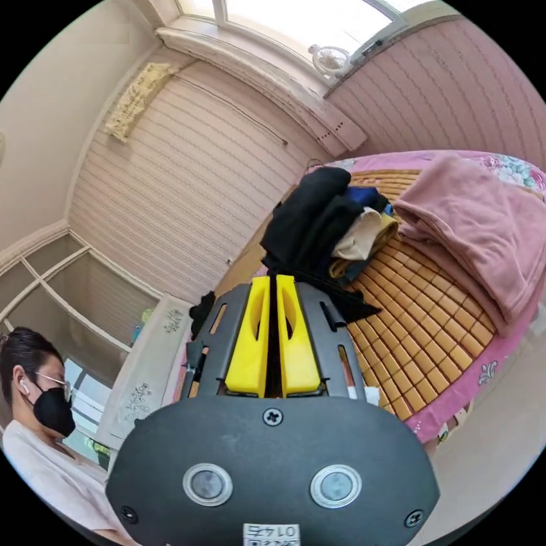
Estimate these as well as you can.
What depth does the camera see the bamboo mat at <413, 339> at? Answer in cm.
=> Estimated at 24.3 cm.
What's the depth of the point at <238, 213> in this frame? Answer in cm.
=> 184.3 cm, roughly.
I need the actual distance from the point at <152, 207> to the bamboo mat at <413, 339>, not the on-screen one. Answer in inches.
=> ~90.5 in
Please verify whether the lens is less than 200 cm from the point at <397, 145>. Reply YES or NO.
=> YES.
